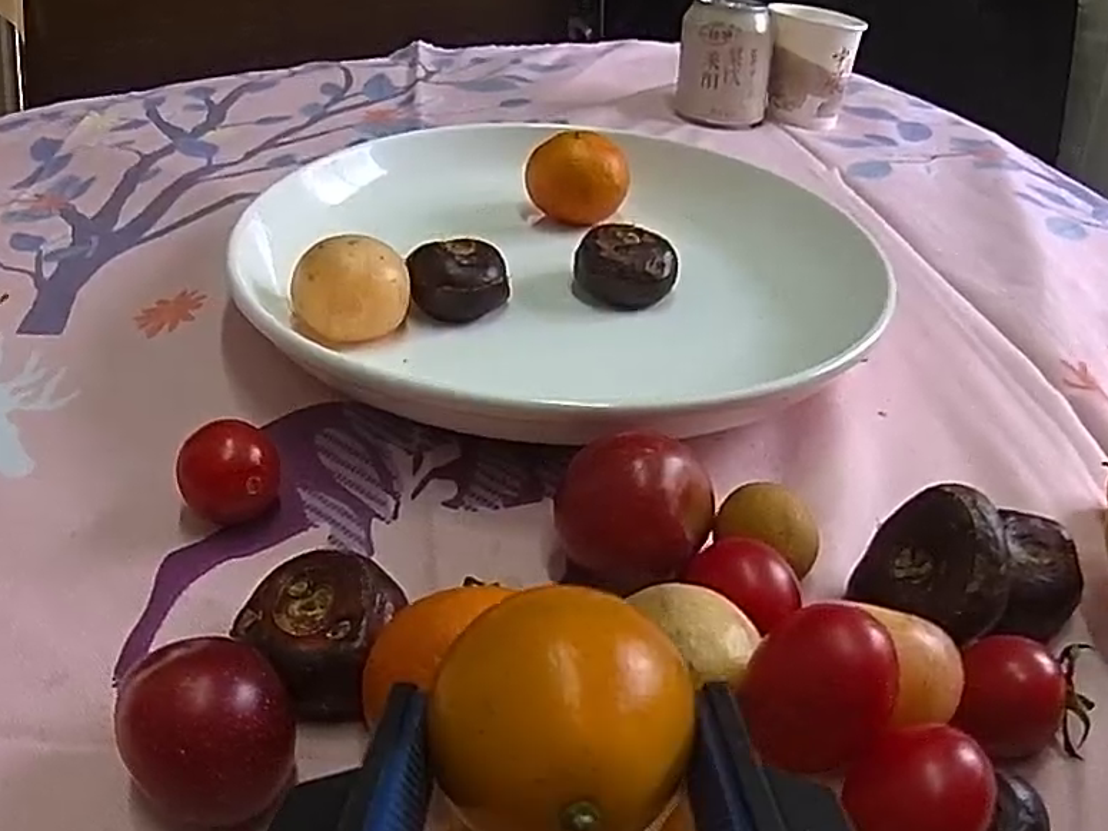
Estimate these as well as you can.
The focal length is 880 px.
[request] How far is the smooth round orange fruit at [565, 702] from the small orange at [581, 180]? (in centimetres) Number only.
[reply] 32
[request] need width of the small orange at [581, 180]
(in centimetres) Number only.
[reply] 5
[request] So how far away from us is the pale yellow fruit at [715, 638] in this picture? (in centimetres) Number only.
[reply] 17
[request] Need to know the nearer one: the small orange at [581, 180] or the smooth round orange fruit at [565, 702].
[reply] smooth round orange fruit
[request] From where this photo was taken, how far away is the white plate? (in centimetres) Number only.
[reply] 35
